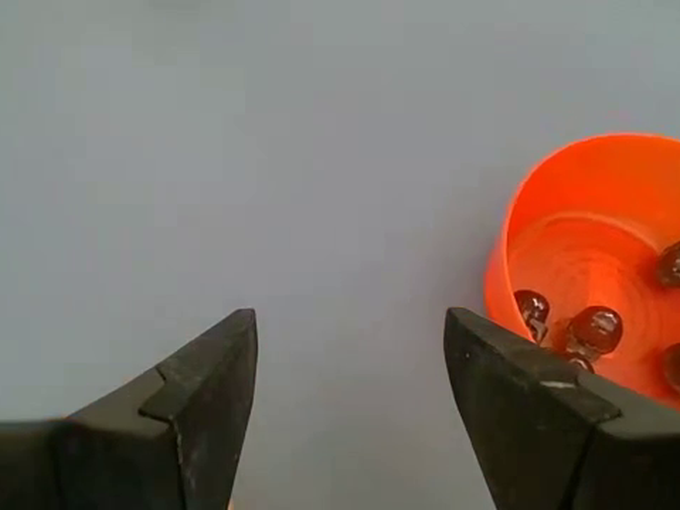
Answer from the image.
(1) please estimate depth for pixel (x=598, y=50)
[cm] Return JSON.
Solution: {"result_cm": 25.9}
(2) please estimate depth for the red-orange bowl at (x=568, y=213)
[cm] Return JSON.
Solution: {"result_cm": 21.5}
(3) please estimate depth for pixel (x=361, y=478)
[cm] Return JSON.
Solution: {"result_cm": 17.5}
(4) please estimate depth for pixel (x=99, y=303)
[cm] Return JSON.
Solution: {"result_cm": 19.3}
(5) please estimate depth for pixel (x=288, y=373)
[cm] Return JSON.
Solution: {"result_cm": 18.7}
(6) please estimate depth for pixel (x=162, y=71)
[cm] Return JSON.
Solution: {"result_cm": 23.9}
